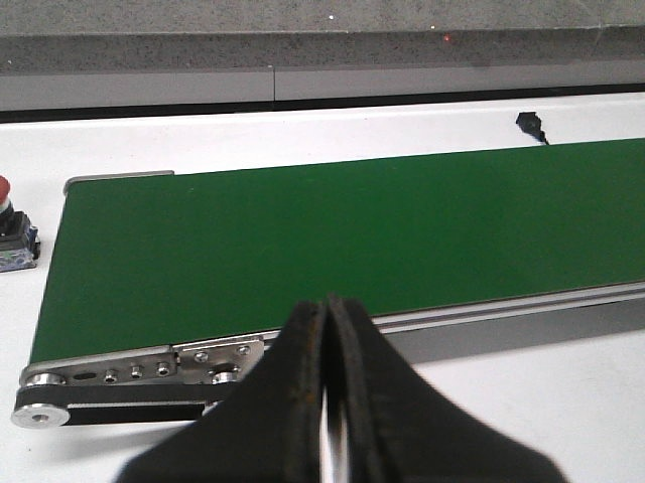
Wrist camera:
The surface at (582, 347) — depth? Tell me briefly. Roughly 38 centimetres from the viewpoint.
distance camera the surface at (513, 403)
Tell me briefly. Approximately 35 centimetres.
what is distance of the surface at (487, 19) to the camera
Tell me briefly. Maybe 56 centimetres.
Give the depth of the surface at (263, 185) relative to the camera. Tell me briefly. 39 centimetres from the camera.
What's the distance between the surface at (484, 294) and the surface at (487, 19)? Tell me briefly. Looks like 37 centimetres.
Please report the distance between the lens and the surface at (627, 262). Tell me briefly. Maybe 35 centimetres.
